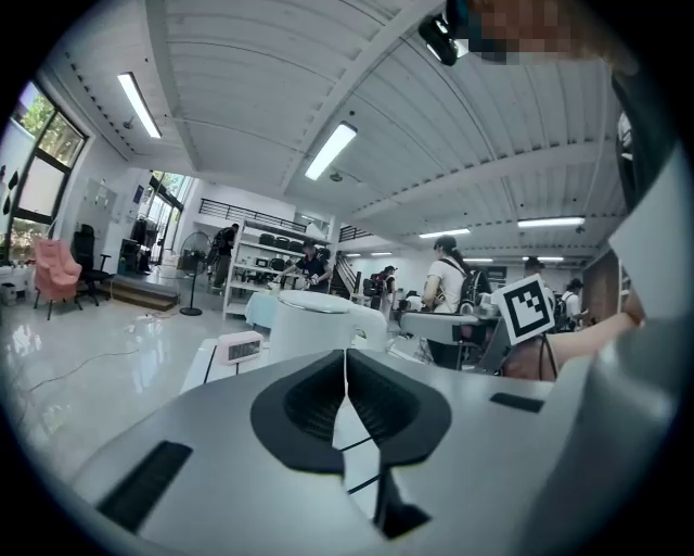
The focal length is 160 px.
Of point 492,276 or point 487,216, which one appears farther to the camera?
point 492,276

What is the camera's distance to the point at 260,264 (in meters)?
2.855

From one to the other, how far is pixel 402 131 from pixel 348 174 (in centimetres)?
120.7

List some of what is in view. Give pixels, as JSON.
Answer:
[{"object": "kettle", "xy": [320, 323]}]

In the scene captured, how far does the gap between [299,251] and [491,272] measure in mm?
5512

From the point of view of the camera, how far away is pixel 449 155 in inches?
64.78

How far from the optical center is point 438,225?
3.719 m

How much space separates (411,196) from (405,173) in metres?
0.488

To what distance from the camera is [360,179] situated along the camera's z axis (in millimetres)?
2664

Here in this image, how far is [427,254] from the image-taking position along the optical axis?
15.878 ft

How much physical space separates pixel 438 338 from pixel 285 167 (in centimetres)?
325.2

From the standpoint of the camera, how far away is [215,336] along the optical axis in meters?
1.802

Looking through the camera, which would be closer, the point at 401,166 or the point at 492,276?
the point at 401,166

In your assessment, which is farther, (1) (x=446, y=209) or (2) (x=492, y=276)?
(2) (x=492, y=276)

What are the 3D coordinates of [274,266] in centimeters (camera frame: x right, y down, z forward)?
(-132.6, -11.8, 295.7)

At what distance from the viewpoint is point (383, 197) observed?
308.9cm

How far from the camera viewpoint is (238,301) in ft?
10.280

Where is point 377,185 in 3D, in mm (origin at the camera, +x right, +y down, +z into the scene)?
(599, -1596, 2740)
